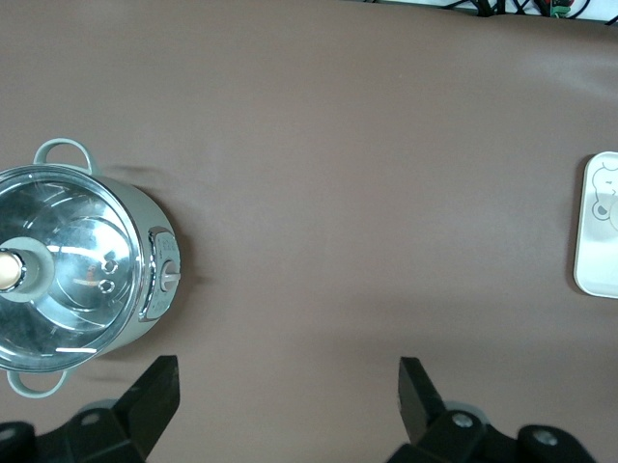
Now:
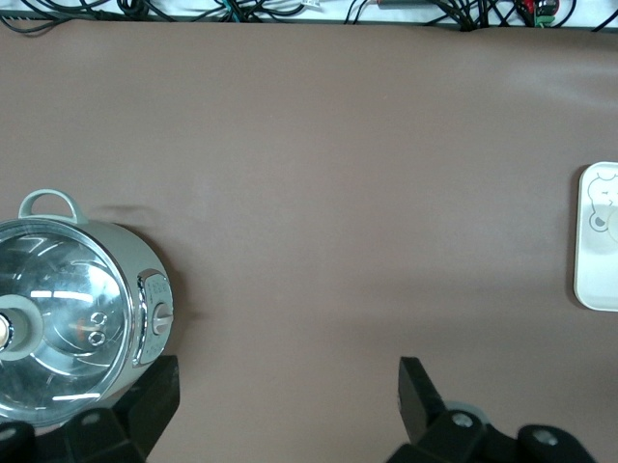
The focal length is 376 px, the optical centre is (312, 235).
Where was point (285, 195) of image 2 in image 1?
[296, 165]
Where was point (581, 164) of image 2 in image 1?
[588, 153]
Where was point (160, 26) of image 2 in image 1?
out of view
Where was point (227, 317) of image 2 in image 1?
[232, 283]
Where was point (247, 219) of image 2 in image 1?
[258, 187]
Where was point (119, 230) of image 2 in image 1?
[131, 188]
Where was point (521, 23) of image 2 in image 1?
[537, 12]
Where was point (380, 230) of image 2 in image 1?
[388, 205]
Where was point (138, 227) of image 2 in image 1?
[149, 188]
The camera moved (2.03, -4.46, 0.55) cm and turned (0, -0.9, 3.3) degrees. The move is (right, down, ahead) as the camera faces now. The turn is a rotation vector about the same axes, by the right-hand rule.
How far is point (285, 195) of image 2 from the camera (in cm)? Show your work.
Same point in image 1: (296, 165)
Lens distortion: small
Without the rotation = (296, 165) rotated by (0, 0.9, -3.3) degrees = (298, 166)
Disparity in y = 166 - 195 = -29 px
Pixels from centre = 166 - 235 = -69 px
Depth = (focal length * move down - pixels from centre * move ahead) / disparity = (376 * (-4.46) - (-69) * 0.55) / (-29) = (-1676.96 - (-37.95)) / (-29) = -1639.01 / (-29) = 56.5 cm
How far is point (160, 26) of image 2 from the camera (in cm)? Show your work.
Same point in image 1: out of view, so can't triangulate
Estimated depth: about 57.6 cm
